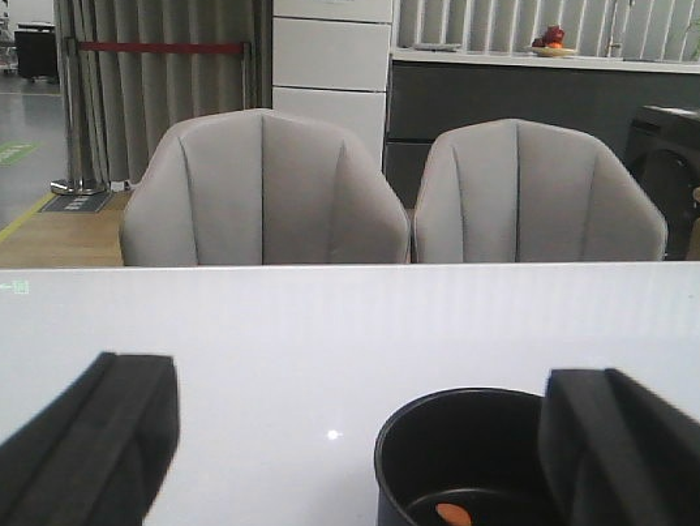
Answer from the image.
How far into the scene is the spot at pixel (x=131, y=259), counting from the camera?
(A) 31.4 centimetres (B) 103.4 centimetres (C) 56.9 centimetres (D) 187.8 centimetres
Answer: (B)
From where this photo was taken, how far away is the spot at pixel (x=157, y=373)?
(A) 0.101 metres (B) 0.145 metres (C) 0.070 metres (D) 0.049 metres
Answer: (A)
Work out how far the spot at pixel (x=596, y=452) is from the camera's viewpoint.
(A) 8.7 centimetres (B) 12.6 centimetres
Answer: (A)
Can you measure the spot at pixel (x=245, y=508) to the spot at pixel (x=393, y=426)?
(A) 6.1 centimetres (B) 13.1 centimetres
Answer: (B)
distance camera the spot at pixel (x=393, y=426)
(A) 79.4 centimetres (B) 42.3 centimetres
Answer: (B)
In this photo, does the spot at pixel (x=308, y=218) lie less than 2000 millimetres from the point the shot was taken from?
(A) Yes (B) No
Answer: (A)
